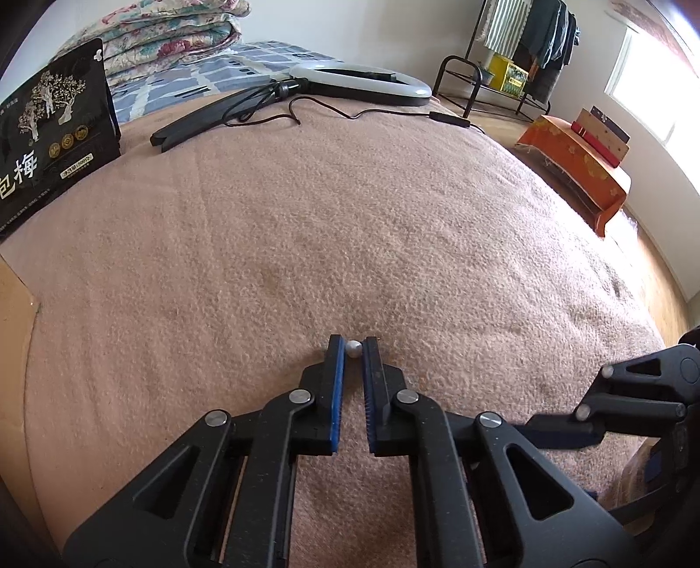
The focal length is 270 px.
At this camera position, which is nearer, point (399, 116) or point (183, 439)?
point (183, 439)

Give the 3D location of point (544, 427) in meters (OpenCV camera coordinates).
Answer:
(0.080, 0.063, 0.077)

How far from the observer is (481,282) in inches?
6.28

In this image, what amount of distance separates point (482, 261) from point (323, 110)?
255 mm

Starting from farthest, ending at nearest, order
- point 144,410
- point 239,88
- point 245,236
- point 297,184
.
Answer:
point 239,88, point 297,184, point 245,236, point 144,410

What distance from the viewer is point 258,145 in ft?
0.714

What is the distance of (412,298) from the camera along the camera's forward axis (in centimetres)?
14.4

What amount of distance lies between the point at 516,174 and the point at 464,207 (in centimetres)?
15.0

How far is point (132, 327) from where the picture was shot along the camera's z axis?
106 mm

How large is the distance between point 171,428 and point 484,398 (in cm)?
14.9

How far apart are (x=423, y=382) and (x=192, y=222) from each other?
0.544 feet

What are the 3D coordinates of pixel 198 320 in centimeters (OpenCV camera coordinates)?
(-7.5, 2.2, 11.7)

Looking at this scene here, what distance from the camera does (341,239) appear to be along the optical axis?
162mm

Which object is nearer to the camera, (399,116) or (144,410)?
(144,410)

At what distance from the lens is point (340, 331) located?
0.418 feet

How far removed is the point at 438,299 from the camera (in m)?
0.147

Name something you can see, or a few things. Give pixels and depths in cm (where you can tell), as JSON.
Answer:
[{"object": "black gift bag", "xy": [48, 149]}, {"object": "pink blanket", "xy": [307, 244], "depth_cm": 15.5}]

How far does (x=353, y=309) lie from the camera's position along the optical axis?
0.136m
